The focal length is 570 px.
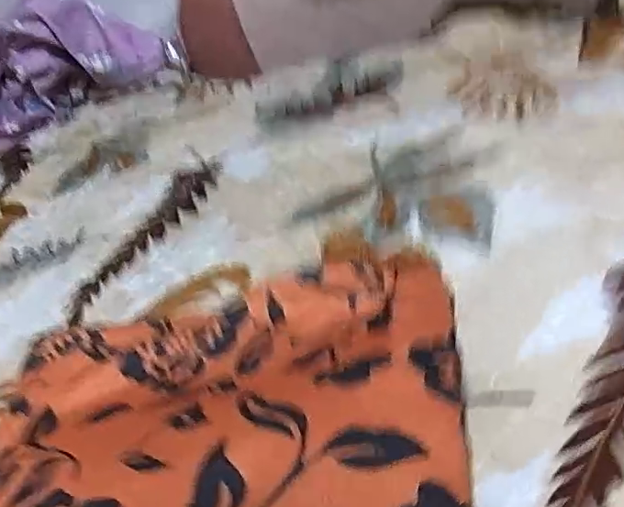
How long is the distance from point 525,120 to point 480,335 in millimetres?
218

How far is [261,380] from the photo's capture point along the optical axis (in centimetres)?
21.8

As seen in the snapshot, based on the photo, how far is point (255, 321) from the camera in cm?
25.6

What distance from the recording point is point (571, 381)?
0.777ft

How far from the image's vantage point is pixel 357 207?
1.294 feet

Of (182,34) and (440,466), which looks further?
(182,34)

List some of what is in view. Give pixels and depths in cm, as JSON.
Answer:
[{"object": "folded orange floral garment", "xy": [255, 453], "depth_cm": 17.8}]

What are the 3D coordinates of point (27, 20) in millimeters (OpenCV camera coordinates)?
(-350, -329, 629)

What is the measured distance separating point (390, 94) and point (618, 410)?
377 millimetres

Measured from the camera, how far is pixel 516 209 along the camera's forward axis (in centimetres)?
34.4

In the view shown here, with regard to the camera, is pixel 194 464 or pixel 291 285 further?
pixel 291 285

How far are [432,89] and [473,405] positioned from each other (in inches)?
13.73

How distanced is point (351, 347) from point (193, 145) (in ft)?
1.330

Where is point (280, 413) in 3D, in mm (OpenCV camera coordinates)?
(-11, 56, 191)

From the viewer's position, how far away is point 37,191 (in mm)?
612

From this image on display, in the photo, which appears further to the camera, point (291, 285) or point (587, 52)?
point (587, 52)

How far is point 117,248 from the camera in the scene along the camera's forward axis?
465mm

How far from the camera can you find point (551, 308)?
10.89 inches
